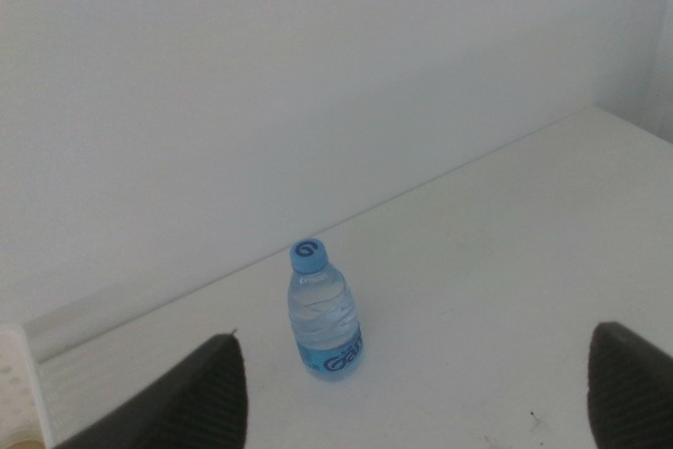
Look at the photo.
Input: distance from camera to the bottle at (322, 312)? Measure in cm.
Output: Roughly 50.9 centimetres.
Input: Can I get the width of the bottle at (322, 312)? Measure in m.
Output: Roughly 0.061 metres.
